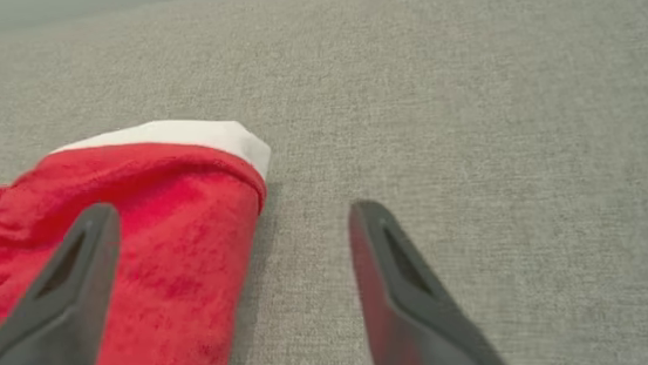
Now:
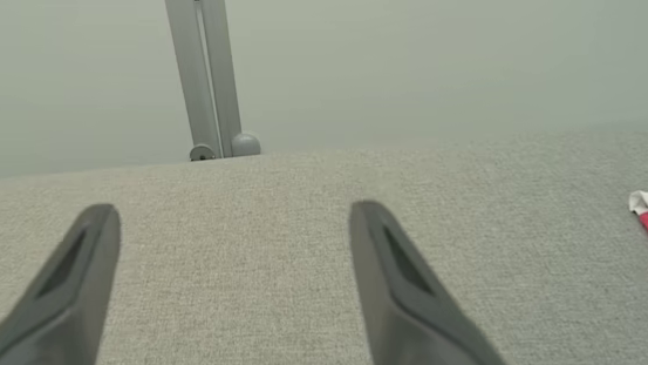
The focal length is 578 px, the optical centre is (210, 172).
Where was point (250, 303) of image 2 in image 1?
[429, 143]
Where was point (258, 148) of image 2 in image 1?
out of view
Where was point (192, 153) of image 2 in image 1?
out of view
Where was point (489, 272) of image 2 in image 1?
out of view
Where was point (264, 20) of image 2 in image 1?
out of view
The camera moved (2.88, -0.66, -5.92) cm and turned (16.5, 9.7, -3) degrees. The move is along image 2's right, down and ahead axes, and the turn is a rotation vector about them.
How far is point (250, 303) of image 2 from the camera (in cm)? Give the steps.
In image 1: (429, 143)
Lens distortion: small
Without the rotation = (429, 143) rotated by (-16.5, -9.7, 3) degrees = (324, 319)
Shift in x = 324 - 250 = 74 px
Pixels from centre = 324 - 210 = 114 px
Depth = (focal length * move right - pixels from centre * move ahead) / shift = (578 * 2.88 - 114 * (-5.92)) / 74 = (1664.64 - (-674.88)) / 74 = 2339.52 / 74 = 31.6 cm
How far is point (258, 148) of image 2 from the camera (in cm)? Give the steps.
In image 1: out of view, so can't triangulate
Depth by eye ~ 83.7 cm
